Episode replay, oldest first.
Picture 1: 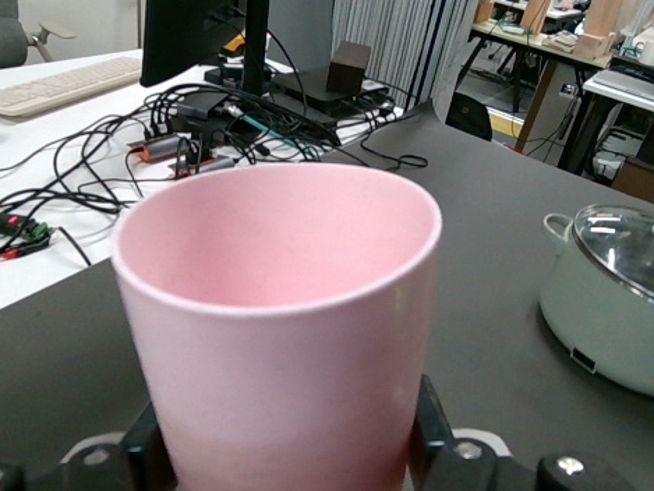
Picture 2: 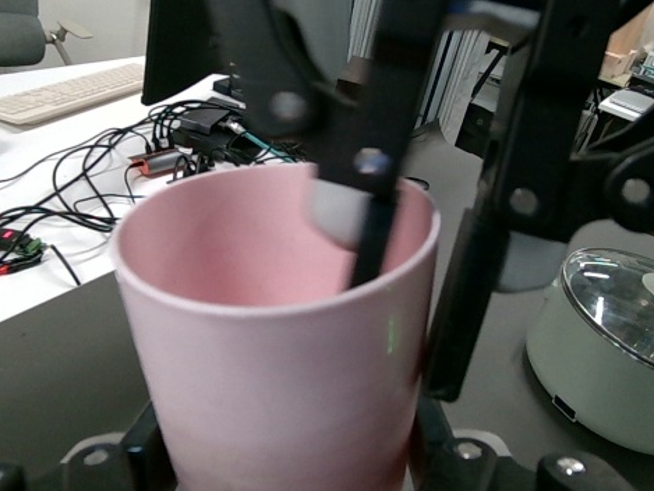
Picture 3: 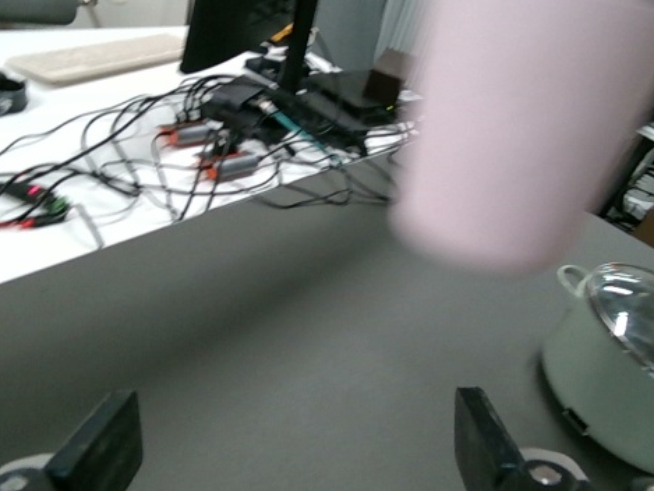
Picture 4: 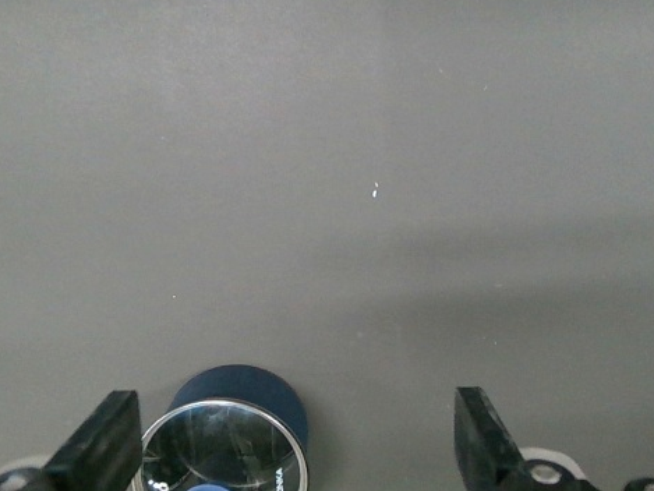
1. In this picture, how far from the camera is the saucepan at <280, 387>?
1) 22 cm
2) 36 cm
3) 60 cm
3
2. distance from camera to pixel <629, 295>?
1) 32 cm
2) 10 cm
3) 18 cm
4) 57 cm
4
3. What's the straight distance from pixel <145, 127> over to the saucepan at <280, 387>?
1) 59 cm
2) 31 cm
2
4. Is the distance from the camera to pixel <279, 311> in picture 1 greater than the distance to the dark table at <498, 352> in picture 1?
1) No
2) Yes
1
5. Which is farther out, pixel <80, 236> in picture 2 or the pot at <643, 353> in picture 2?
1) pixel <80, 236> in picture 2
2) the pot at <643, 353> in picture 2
1
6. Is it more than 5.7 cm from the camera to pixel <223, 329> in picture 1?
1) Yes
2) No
1
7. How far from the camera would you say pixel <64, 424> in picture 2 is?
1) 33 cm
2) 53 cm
2
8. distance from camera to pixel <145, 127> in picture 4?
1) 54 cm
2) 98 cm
1
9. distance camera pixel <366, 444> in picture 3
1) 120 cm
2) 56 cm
2
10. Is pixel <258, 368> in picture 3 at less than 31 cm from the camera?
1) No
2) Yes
1
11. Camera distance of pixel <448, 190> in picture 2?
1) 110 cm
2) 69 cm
1
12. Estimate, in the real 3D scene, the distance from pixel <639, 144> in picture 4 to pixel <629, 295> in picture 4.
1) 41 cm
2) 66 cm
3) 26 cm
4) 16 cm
4
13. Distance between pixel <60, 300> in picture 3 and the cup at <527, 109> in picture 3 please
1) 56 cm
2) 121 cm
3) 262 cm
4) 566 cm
1
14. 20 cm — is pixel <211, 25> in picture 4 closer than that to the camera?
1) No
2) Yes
1
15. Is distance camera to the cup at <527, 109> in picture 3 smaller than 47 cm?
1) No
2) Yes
2
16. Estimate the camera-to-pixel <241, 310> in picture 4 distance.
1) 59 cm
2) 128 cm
1
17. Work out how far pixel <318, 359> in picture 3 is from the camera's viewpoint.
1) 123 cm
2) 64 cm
2
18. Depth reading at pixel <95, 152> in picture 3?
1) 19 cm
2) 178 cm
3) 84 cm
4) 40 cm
3
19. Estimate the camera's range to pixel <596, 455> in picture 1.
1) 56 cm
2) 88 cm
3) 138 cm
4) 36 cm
1
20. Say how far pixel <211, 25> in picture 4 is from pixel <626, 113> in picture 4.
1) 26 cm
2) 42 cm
2
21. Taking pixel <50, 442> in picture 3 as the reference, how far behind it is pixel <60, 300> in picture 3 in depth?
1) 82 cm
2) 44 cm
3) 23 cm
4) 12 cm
4
